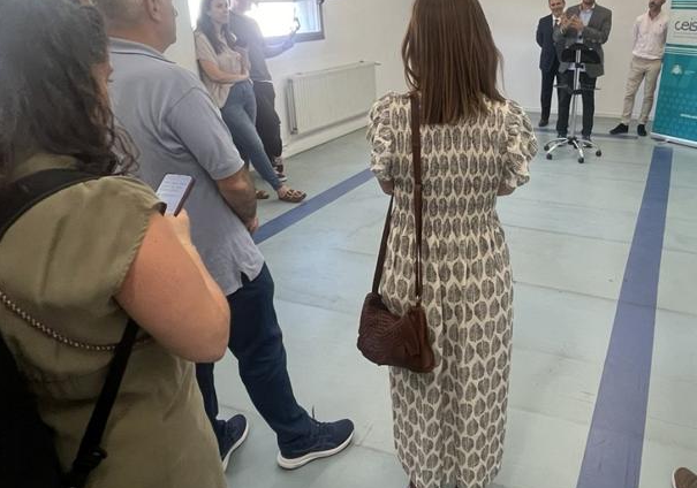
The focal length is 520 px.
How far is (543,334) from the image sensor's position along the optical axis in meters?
2.42

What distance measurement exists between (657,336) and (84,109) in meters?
2.42

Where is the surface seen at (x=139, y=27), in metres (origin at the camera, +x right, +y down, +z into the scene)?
(-0.50, -0.56, 1.37)

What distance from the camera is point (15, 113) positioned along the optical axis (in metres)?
0.77

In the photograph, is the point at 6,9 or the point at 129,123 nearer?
the point at 6,9

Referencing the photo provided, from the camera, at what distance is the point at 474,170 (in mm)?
1199

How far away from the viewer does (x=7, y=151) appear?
76cm

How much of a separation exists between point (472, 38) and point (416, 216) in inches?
17.9

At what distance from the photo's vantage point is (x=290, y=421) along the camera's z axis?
195 centimetres

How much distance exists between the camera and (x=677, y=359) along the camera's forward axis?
83.8 inches

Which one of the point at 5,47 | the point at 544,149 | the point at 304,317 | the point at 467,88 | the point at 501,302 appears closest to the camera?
the point at 5,47

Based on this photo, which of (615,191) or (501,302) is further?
(615,191)

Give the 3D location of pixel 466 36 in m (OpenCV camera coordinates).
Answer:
(0.27, -0.48, 1.09)

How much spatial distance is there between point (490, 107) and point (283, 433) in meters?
1.35

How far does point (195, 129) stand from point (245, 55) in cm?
284

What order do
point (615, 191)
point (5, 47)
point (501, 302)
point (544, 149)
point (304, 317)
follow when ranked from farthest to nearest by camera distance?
point (544, 149) > point (615, 191) > point (304, 317) > point (501, 302) > point (5, 47)

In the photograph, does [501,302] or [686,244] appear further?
[686,244]

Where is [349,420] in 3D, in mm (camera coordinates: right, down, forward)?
(48, 636, 2121)

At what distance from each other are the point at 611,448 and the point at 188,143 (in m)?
1.72

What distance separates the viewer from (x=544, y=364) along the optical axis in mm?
2250

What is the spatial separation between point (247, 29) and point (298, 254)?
6.07 feet

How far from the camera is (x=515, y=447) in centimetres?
191

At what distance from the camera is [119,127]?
3.83 ft
